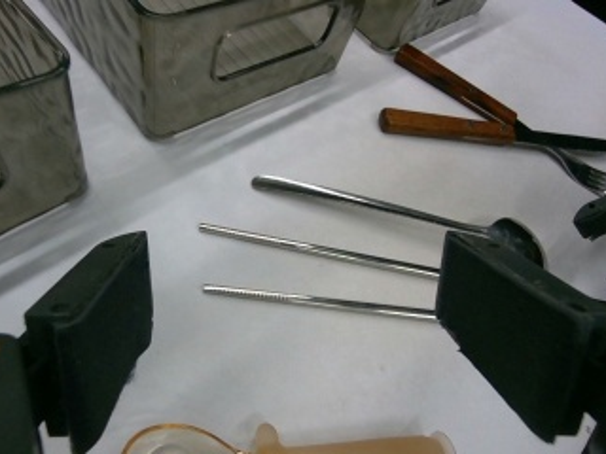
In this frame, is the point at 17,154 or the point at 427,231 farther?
the point at 427,231

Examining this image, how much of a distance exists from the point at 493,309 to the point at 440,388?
131 millimetres

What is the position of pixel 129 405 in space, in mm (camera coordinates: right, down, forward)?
(-68, 70, 155)

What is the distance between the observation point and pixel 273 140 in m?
0.24

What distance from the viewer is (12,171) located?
14.5 cm

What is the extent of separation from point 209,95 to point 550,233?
226mm

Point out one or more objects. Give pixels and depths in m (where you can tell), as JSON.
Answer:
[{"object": "beige plastic spoon", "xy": [286, 443]}, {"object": "chopsticks", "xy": [315, 250], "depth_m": 0.215}]

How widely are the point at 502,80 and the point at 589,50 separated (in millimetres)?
139

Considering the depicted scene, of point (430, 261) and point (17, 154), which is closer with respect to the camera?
point (17, 154)

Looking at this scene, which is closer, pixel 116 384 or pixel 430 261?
pixel 116 384

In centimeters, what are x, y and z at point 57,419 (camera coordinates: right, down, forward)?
(-4.0, 3.2, 6.3)

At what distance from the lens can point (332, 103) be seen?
276mm

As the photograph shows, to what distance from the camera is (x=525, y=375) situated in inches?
3.08

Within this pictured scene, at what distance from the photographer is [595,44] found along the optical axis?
0.43 m

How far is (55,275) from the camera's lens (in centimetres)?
16.9

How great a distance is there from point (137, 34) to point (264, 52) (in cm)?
12.5

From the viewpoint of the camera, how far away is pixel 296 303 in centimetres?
19.8

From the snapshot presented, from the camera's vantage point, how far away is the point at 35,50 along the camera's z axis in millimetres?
149
